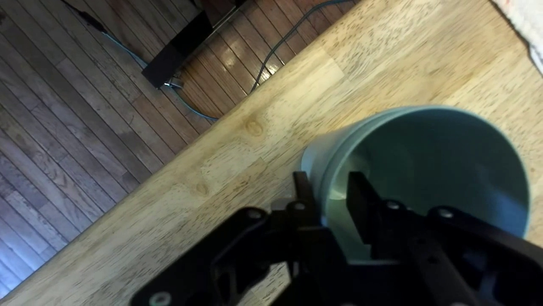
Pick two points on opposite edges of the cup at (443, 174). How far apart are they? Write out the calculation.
True size ≈ 9.7 cm
Edges: (314, 197), (521, 161)
Size in pixels = √((521 - 314)² + (197 - 161)²) = 210 px
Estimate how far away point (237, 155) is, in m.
0.262
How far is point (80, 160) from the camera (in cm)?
116.1
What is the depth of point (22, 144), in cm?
113.4
